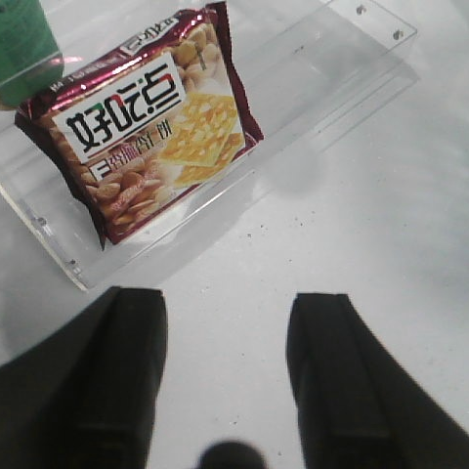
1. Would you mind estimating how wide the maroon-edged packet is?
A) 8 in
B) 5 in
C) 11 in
B) 5 in
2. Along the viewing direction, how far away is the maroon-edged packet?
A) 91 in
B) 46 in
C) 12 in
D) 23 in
C) 12 in
